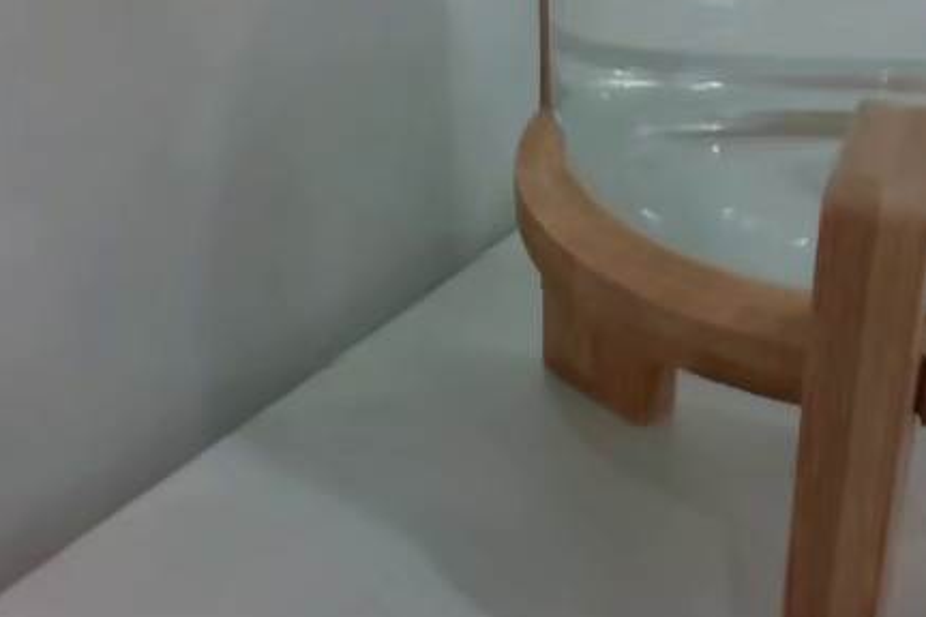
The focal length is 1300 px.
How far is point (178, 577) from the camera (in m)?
0.314
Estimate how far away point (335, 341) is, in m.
0.397
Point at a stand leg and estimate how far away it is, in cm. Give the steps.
Location: (888, 189)
Opposite edges: (797, 464), (903, 480)
Size in the image = sqrt((903 - 797)**2 + (480 - 464)**2) = 107 px
Real size ~ 1.5 cm
Distance from the camera = focal length * real size / size in the image = 1300 * 1.5 / 107 = 18.2 cm
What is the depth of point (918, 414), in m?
0.207
